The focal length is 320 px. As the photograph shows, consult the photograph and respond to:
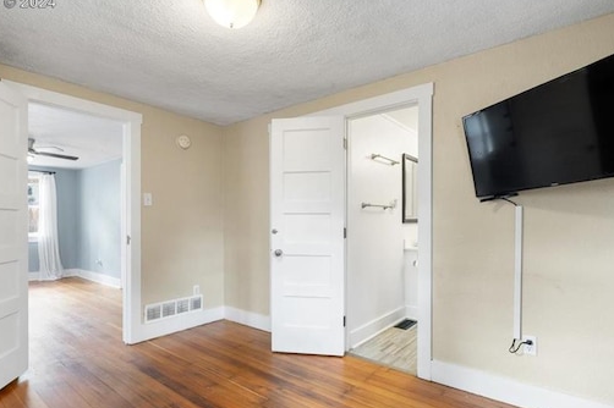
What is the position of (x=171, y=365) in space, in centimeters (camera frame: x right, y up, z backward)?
(-107, -128, -245)

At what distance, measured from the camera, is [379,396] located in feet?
6.76

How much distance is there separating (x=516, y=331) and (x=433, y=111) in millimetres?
1561

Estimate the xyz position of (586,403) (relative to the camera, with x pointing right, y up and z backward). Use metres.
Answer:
(1.55, -1.12, -1.78)

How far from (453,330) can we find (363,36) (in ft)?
6.63

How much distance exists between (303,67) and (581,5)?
62.5 inches

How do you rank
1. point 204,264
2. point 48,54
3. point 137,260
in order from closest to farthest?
point 48,54, point 137,260, point 204,264

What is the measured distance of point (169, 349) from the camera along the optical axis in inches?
109

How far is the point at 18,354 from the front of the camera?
218 centimetres

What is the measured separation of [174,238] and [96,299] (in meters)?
2.51

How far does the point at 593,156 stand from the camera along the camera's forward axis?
1.62 meters

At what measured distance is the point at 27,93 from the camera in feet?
7.93

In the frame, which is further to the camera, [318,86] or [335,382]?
[318,86]

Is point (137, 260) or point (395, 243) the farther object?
point (395, 243)

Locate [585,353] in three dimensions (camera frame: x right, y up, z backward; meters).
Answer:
(1.55, -0.84, -1.81)

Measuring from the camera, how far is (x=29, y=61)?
229 centimetres

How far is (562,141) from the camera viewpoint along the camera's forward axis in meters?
1.73

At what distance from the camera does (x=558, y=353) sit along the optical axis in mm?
1879

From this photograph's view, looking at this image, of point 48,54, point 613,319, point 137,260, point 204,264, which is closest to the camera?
point 613,319

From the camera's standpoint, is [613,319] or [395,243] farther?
[395,243]

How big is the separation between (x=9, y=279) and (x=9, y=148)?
90 cm

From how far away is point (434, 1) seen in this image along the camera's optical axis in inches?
69.1

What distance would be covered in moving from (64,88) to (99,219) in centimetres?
456
